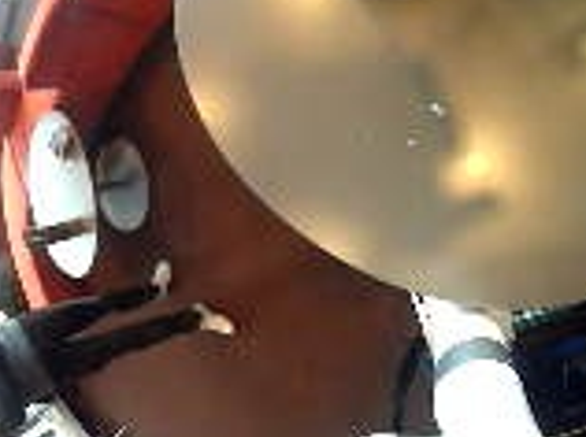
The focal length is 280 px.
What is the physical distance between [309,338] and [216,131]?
1.13 m

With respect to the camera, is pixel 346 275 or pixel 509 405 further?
pixel 346 275

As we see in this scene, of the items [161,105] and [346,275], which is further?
[161,105]

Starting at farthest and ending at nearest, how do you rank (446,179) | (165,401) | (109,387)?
(109,387) → (165,401) → (446,179)

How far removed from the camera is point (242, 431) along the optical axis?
62.99 inches

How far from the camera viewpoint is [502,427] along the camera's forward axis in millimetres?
147

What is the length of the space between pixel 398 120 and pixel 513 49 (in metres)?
0.16

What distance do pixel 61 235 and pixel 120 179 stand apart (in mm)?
550

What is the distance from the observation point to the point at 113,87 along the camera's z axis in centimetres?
131.3

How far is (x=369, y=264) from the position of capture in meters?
0.33

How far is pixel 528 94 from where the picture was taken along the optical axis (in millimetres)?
222

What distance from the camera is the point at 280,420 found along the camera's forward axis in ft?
4.69

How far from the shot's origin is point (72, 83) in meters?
1.09

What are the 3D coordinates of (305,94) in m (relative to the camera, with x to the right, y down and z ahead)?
(0.015, -0.149, 0.317)

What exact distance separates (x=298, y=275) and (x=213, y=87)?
3.150ft

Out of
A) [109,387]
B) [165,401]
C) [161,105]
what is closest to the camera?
[161,105]

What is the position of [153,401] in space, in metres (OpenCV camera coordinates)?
(-1.252, 1.634, 2.019)

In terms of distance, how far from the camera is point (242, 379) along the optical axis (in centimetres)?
147.3

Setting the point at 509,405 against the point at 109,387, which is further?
the point at 109,387

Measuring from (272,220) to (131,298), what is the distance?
2.840 feet

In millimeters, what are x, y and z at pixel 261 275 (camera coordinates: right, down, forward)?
(-149, 270, 1278)

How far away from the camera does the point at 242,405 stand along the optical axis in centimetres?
152.6

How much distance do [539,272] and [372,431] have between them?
1.43 meters
